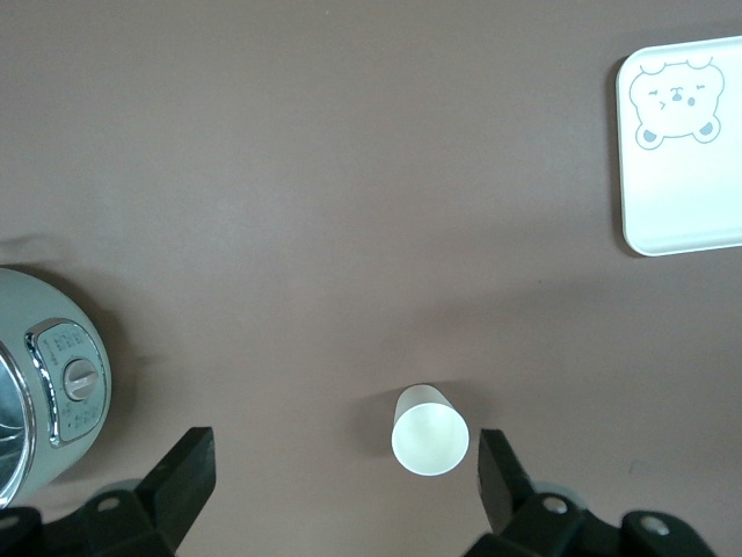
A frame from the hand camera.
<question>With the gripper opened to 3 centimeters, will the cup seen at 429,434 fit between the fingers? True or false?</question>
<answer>False.</answer>
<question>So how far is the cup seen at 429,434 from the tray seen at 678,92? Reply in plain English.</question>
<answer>45.2 centimeters or so.</answer>
